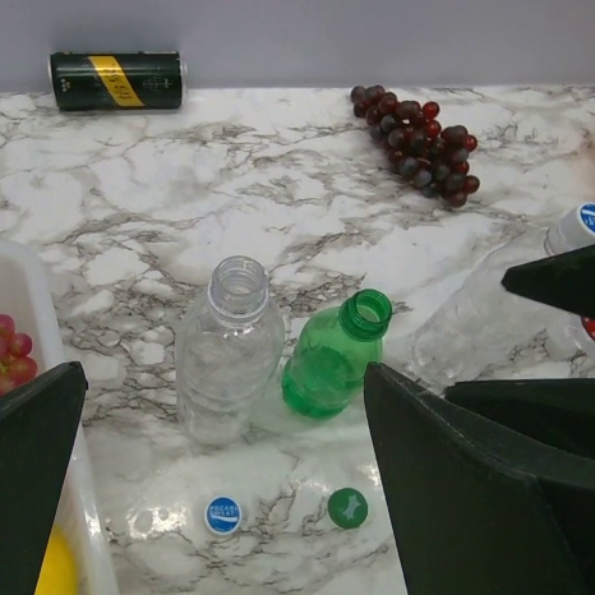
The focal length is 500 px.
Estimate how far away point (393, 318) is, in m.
0.49
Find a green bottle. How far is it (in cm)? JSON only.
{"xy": [340, 338], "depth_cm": 32.0}
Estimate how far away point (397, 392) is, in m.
0.12
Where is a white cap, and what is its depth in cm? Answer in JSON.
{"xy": [590, 224], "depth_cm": 28.5}
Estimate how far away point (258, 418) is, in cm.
42.6
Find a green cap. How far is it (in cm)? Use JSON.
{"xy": [346, 503], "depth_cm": 38.8}
